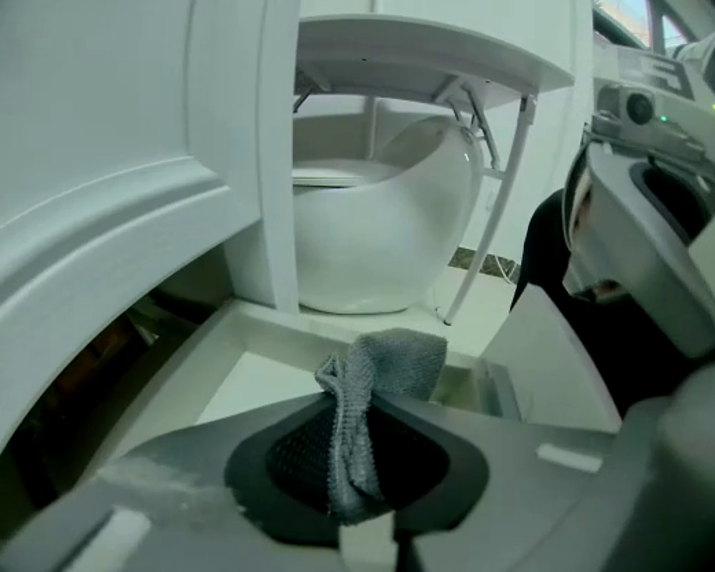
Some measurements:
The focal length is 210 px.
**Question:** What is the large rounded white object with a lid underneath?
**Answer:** It is under a pale shelf or tabletop with slanted legs.

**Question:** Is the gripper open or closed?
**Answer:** The gripper looks closed, with its fingertips pinching something.

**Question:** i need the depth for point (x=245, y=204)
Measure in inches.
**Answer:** about 4.7 in

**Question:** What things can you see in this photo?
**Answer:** I can see a grey cloth, a gripper, a rounded white object that looks like a toilet, a pale shelf or table, an open drawer, white cabinet panels and part of another robotic device on the right.

